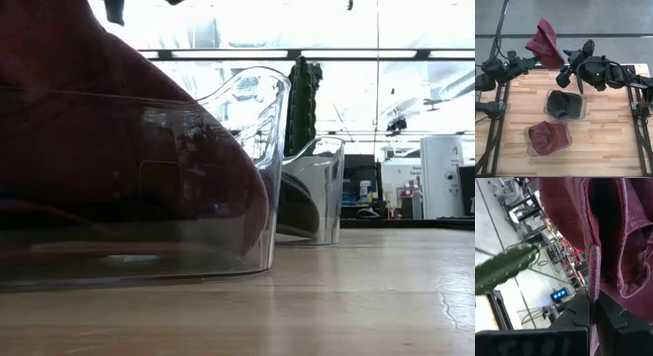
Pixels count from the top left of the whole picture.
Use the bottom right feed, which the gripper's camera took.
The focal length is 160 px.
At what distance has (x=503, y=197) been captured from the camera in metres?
4.14

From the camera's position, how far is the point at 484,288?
39.9 centimetres

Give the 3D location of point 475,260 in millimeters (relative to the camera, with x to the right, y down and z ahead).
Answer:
(-1279, -96, 2429)

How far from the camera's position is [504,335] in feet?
0.12

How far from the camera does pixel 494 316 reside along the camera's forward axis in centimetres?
74.0

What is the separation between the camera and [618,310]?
0.236ft

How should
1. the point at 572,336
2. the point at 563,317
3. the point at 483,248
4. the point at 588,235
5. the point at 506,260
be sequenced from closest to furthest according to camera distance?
1. the point at 572,336
2. the point at 563,317
3. the point at 588,235
4. the point at 506,260
5. the point at 483,248

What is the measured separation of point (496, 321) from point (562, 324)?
769 millimetres

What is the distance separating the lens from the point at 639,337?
0.04 meters

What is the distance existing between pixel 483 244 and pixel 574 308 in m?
3.08

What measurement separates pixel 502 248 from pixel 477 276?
3.21 meters

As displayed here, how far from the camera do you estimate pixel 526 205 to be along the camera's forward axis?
411.7 centimetres

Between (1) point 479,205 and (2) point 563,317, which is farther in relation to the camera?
(1) point 479,205

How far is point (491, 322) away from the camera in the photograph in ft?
2.30

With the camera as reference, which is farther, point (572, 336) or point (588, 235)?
point (588, 235)

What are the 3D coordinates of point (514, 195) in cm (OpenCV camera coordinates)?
(-119.8, -175.6, 404.7)

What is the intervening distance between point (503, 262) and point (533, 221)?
166.56 inches

